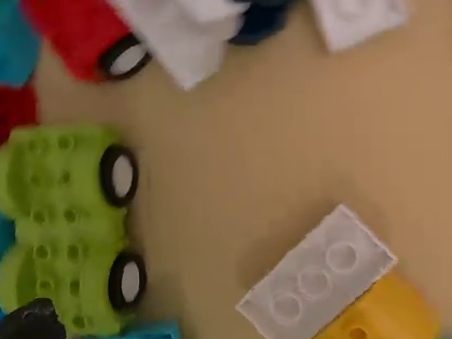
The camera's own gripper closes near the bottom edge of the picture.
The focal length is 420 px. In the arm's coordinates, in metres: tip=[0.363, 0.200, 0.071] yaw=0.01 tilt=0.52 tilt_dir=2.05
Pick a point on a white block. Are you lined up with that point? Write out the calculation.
White block: at (336, 263)
Going straight down, the gripper lands at: (312, 254)
Error right in the image ≈ 0.010 m
Error up in the image ≈ -0.003 m
Image right, in the arm's axes = (cos(yaw), sin(yaw)) = (cos(0.01), sin(0.01)) = (1.000, 0.010)
Image up, in the arm's axes = (-sin(yaw), cos(yaw)) = (-0.010, 1.000)
Move = error right × image right + error up × image up = 0.010 × (1.000, 0.010) + (-0.003) × (-0.010, 1.000) = (0.010, -0.003) m
New position = tip + move = (0.363, 0.200) + (0.010, -0.003) = (0.373, 0.197) m
Distance to move = √(0.010² + (-0.003)²) = 0.010 m
Lined up (within 0.02 m)? 0.010 < 0.02, so yes
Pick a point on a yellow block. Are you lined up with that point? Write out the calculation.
Yellow block: at (382, 335)
Going straight down, the gripper lands at: (312, 254)
Error right in the image ≈ 0.029 m
Error up in the image ≈ -0.028 m
Image right, in the arm's axes = (cos(yaw), sin(yaw)) = (cos(0.01), sin(0.01)) = (1.000, 0.010)
Image up, in the arm's axes = (-sin(yaw), cos(yaw)) = (-0.010, 1.000)
Move = error right × image right + error up × image up = 0.029 × (1.000, 0.010) + (-0.028) × (-0.010, 1.000) = (0.029, -0.028) m
New position = tip + move = (0.363, 0.200) + (0.029, -0.028) = (0.392, 0.172) m
Distance to move = √(0.029² + (-0.028)²) = 0.040 m
Lined up (within 0.02 m)? 0.040 ≥ 0.02, so no
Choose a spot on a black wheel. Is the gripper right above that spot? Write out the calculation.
Black wheel: at (127, 56)
Going straight down, the gripper lands at: (312, 254)
Error right in the image ≈ -0.078 m
Error up in the image ≈ 0.086 m
Image right, in the arm's axes = (cos(yaw), sin(yaw)) = (cos(0.01), sin(0.01)) = (1.000, 0.010)
Image up, in the arm's axes = (-sin(yaw), cos(yaw)) = (-0.010, 1.000)
Move = error right × image right + error up × image up = -0.078 × (1.000, 0.010) + 0.086 × (-0.010, 1.000) = (-0.079, 0.085) m
New position = tip + move = (0.363, 0.200) + (-0.079, 0.085) = (0.284, 0.285) m
Distance to move = √((-0.079)² + 0.085²) = 0.116 m
Lined up (within 0.02 m)? 0.116 ≥ 0.02, so no
